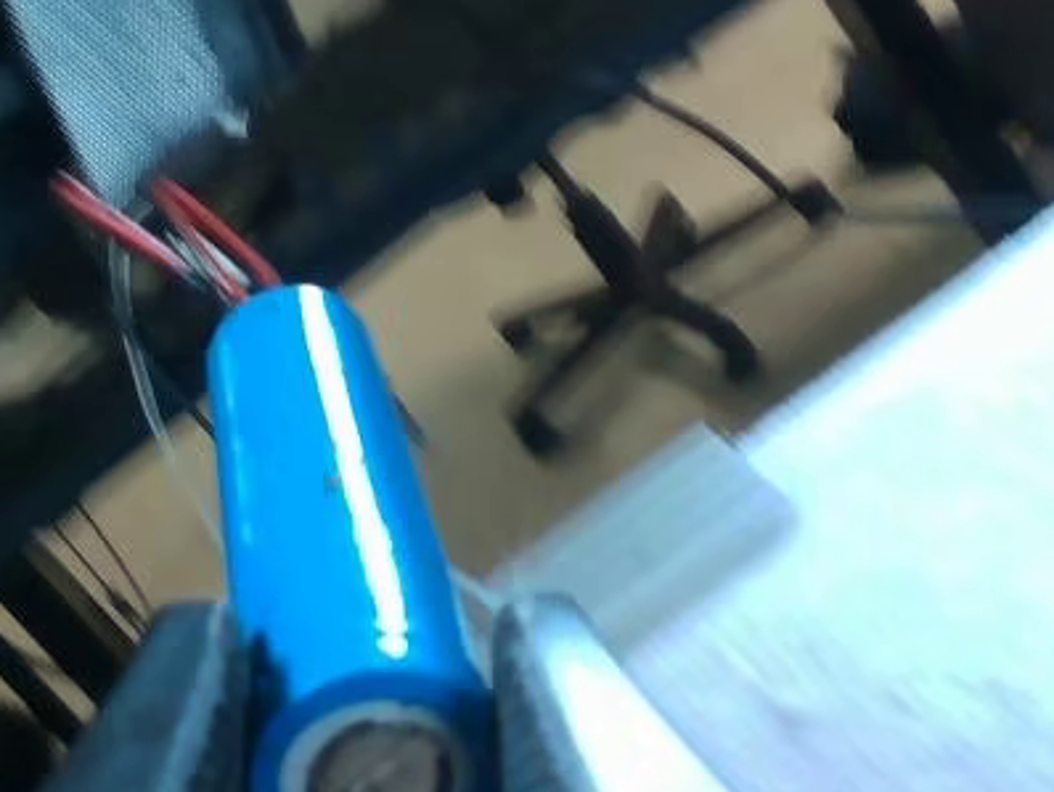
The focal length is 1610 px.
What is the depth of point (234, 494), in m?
0.13
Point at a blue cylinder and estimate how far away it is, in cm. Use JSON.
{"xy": [372, 764], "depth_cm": 10.2}
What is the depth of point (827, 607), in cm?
58.5
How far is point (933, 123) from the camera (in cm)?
177.4
